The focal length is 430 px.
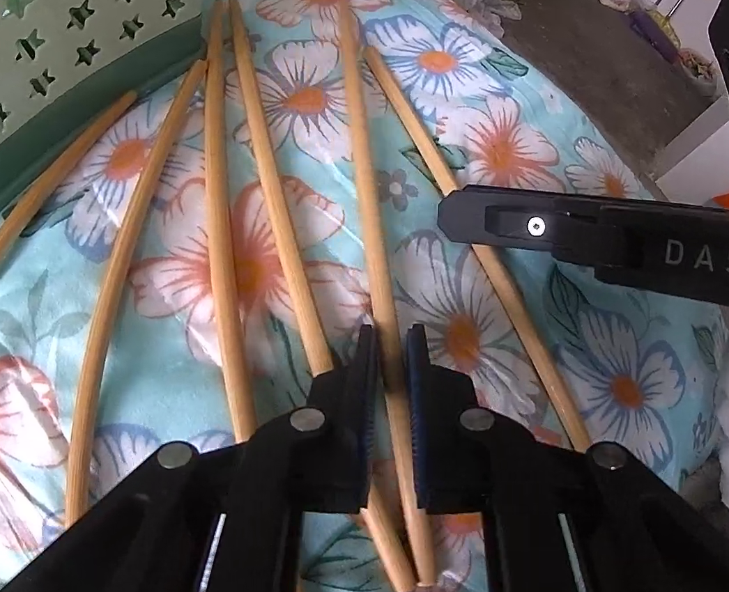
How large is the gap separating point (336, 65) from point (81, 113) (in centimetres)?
10.5

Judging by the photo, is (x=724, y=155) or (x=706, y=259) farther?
(x=724, y=155)

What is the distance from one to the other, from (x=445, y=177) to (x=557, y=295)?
0.063 m

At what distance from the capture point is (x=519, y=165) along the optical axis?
17.3 centimetres

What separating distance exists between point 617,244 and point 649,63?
211.4cm

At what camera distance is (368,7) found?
0.564 feet

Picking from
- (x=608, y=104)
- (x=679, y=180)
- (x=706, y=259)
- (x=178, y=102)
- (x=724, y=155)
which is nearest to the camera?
(x=706, y=259)

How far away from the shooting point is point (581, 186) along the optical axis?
181mm

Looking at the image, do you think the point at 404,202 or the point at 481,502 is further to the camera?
the point at 404,202

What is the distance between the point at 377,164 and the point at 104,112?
0.346 feet

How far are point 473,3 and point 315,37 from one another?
107.4 cm

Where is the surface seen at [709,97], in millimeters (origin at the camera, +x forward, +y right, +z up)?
(1510, 1809, 972)

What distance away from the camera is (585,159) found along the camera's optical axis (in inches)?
7.51

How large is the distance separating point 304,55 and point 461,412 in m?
0.151

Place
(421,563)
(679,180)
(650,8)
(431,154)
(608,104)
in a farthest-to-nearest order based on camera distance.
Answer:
(650,8) → (608,104) → (679,180) → (431,154) → (421,563)

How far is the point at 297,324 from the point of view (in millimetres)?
125

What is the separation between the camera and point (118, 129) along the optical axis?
0.126 meters

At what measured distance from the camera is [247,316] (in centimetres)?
12.2

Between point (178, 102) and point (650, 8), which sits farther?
point (650, 8)

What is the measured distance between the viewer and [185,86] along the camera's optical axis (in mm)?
136

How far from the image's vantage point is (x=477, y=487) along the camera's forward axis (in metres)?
0.072

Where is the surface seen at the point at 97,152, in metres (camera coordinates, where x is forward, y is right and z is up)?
(0.121, -0.094, 0.046)

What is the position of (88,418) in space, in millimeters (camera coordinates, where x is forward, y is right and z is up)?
(93, -73, -35)
